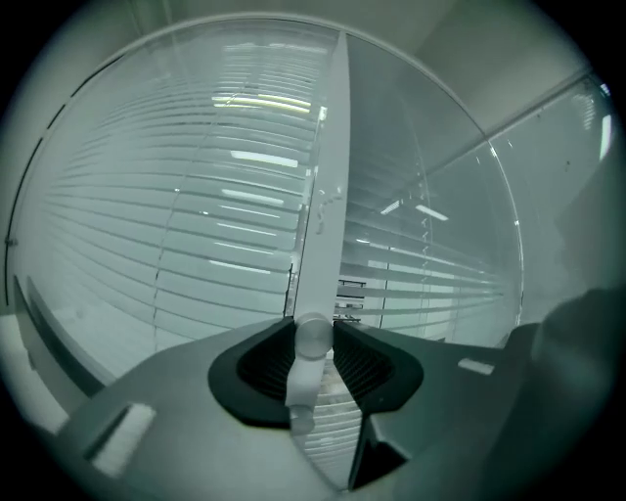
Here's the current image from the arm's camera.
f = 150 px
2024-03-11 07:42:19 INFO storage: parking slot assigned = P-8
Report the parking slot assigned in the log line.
P-8

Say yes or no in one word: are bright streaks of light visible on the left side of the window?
Yes

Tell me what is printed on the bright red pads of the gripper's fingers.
The pads are black, not red.

Let me check the distance from point (x=310, y=116) to the spot @ (x=310, y=342). Give it in cm.
29.3 centimetres.

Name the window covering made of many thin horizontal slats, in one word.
Blinds

Looking at this photo, what's the depth of point (x=331, y=297), in cm?
11.7 centimetres.

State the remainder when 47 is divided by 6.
The remainder is 5.

